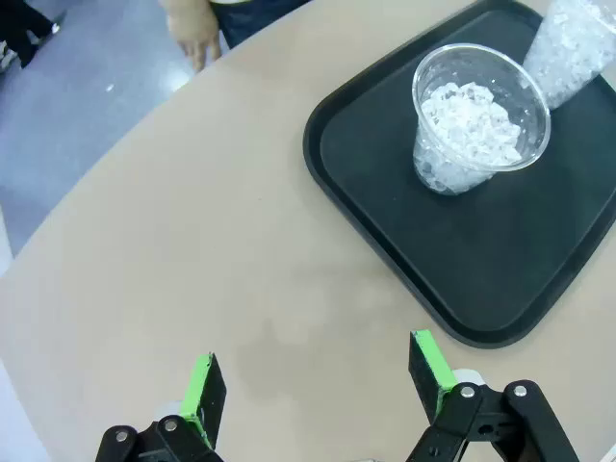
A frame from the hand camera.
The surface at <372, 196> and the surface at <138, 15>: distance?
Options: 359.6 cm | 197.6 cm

197.6 cm

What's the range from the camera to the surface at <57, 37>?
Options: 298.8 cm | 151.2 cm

151.2 cm

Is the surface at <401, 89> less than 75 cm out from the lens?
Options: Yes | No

Yes

